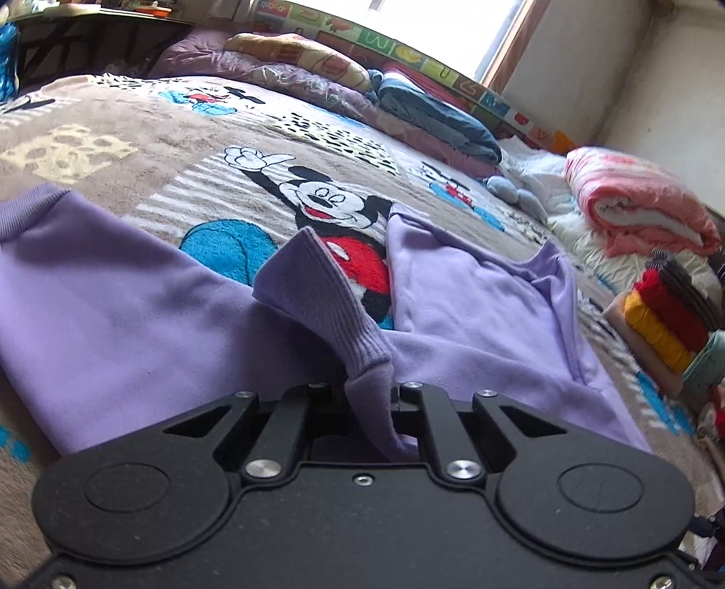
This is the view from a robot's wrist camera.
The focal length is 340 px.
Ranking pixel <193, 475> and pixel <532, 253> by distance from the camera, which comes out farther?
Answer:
pixel <532, 253>
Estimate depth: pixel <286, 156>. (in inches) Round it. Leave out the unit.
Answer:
18
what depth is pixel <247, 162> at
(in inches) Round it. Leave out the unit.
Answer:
15
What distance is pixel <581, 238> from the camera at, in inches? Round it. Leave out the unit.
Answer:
37
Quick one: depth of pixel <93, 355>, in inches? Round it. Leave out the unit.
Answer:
4
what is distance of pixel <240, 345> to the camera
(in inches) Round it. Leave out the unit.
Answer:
6
